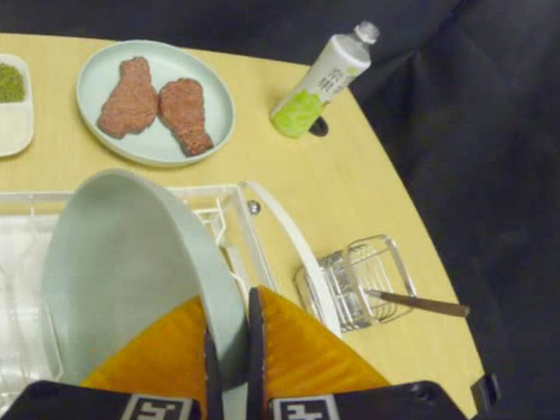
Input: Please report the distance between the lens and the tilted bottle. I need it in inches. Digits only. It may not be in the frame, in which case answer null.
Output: 17.5
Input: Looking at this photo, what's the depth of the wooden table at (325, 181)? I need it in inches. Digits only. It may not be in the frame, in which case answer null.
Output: 21.0
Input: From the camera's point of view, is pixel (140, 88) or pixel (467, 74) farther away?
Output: pixel (467, 74)
